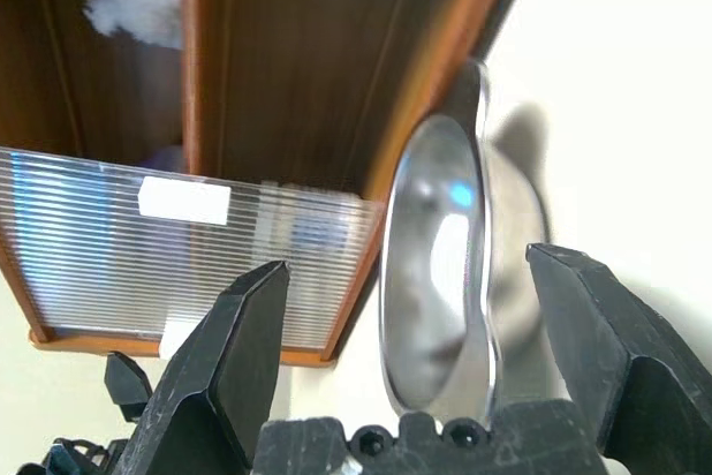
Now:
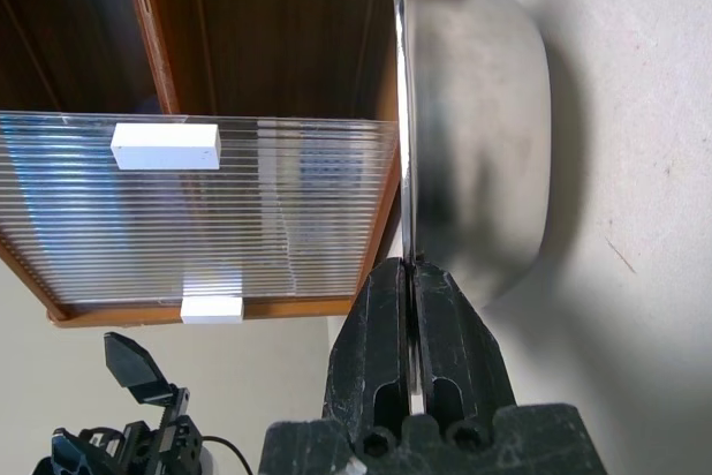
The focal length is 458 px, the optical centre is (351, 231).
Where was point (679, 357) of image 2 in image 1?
hidden
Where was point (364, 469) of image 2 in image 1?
on the gripper
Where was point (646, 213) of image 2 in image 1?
hidden
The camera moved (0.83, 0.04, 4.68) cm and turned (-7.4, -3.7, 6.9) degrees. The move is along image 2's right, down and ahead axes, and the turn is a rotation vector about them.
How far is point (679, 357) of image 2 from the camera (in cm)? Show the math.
Same point in image 1: hidden, so can't triangulate
Estimated depth ≈ 10.6 cm
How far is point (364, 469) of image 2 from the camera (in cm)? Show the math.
Same point in image 1: it moves with the camera, so can't triangulate
Estimated depth ≈ 5.8 cm
